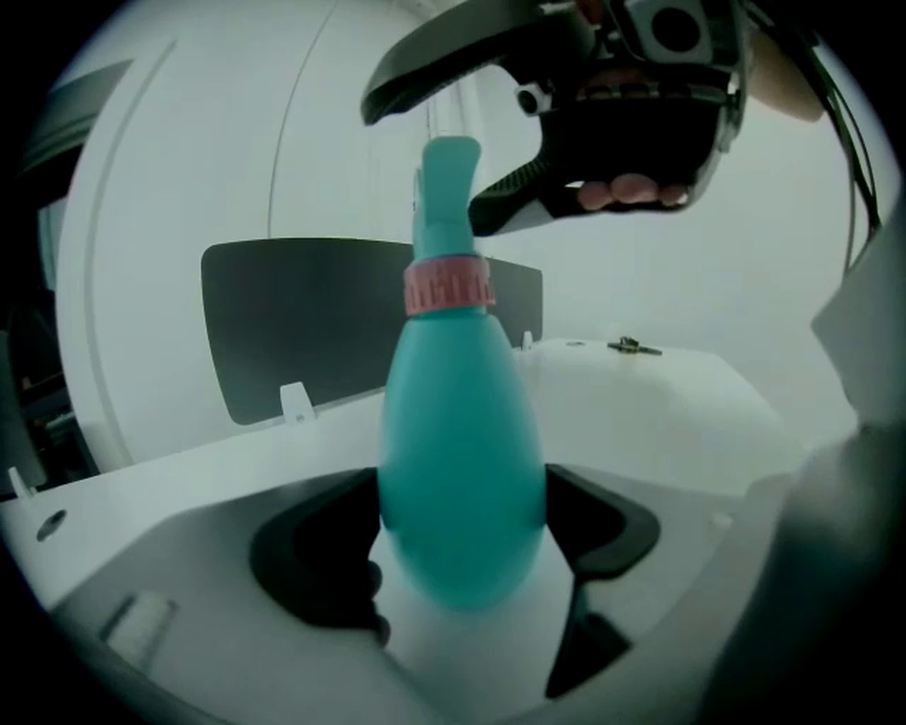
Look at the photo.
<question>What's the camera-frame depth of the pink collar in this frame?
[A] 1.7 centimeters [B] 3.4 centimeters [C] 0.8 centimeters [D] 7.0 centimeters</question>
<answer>D</answer>
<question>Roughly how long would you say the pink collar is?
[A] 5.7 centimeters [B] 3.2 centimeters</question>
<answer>B</answer>
